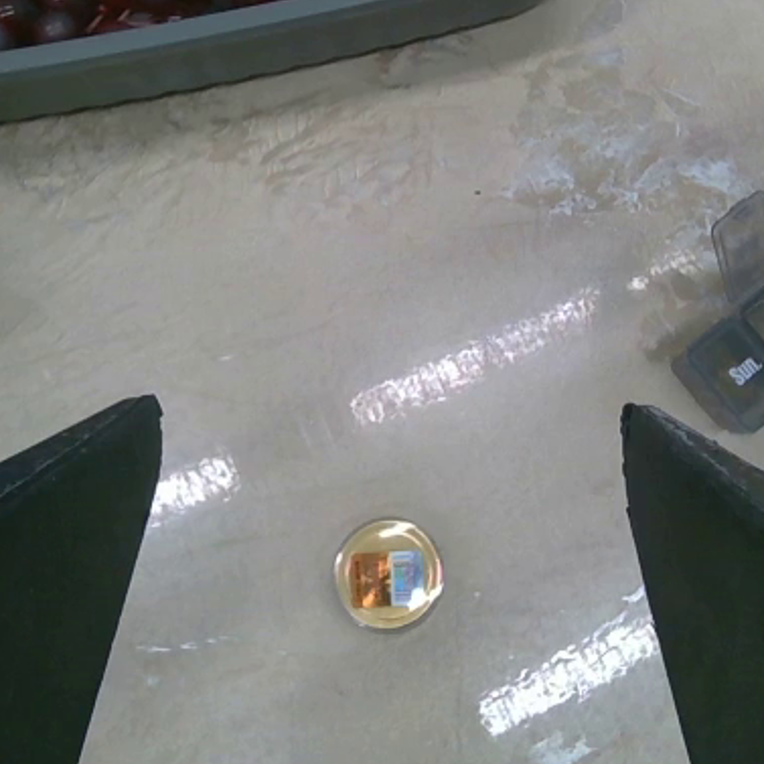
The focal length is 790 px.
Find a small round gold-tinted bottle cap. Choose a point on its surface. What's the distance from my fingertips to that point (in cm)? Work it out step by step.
Where the fingertips would meet: at (388, 420), depth ≈ 14.8 cm
Small round gold-tinted bottle cap: at (386, 566), depth ≈ 27.4 cm
Forward = object depth − fingertip depth = 27.4 − 14.8 = 12.6 cm
Right of the fingertips ≈ -0.8 cm
Down from the fingertips ≈ 7.2 cm
Straight-line distance = √(forward² + right² + down²) = √(12.6² + (-0.8)² + 7.2²) = 14.5 cm
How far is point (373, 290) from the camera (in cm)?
31.7
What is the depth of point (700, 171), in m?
0.342
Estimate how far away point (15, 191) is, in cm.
32.0
